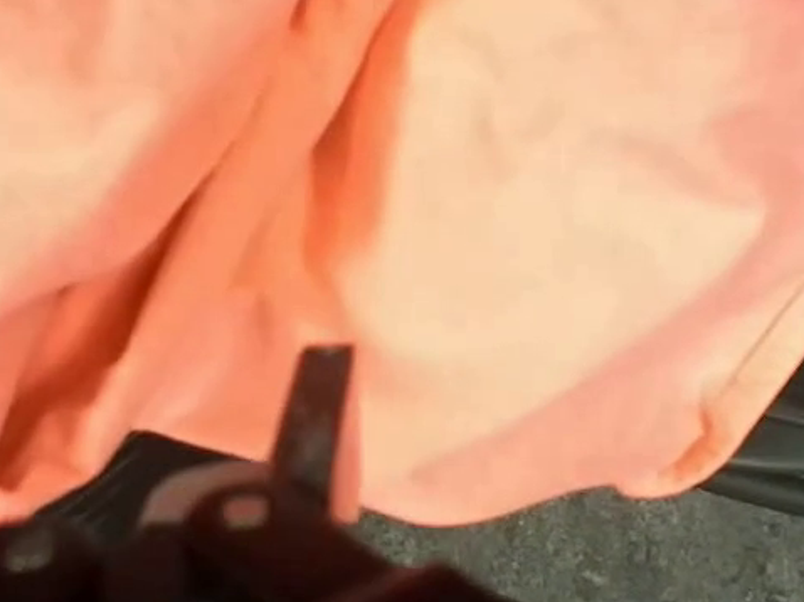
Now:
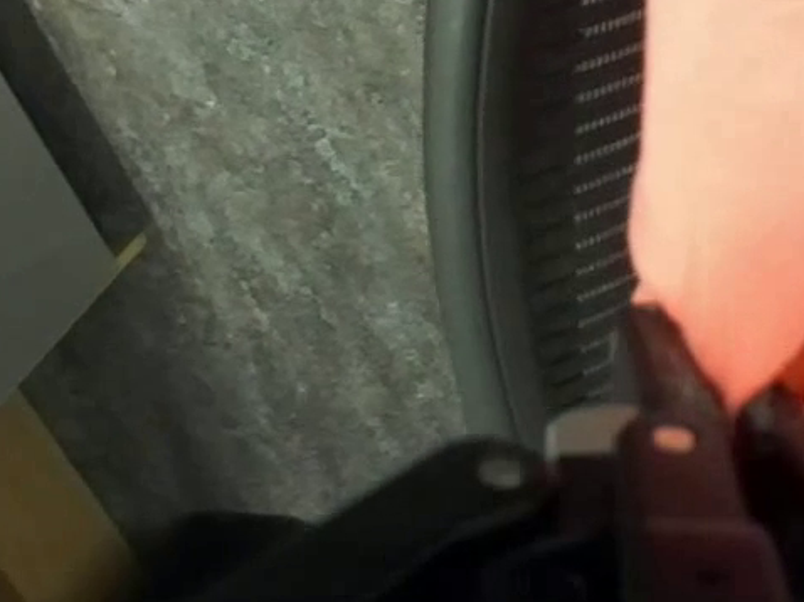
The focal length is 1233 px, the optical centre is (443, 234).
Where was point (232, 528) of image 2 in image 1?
out of view
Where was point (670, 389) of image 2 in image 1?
on the gripper
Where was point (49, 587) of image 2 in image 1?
out of view
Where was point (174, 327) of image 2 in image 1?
out of view
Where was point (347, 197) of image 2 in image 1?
out of view
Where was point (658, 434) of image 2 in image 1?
on the gripper
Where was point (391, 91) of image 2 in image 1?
out of view
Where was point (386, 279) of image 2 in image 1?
out of view
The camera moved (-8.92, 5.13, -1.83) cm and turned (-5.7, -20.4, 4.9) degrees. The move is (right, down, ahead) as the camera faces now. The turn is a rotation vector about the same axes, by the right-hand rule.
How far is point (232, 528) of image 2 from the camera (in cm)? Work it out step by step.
In image 1: out of view, so can't triangulate
Depth ≈ 234.6 cm
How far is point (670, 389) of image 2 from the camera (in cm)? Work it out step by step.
In image 1: it moves with the camera, so can't triangulate
Depth ≈ 14.0 cm
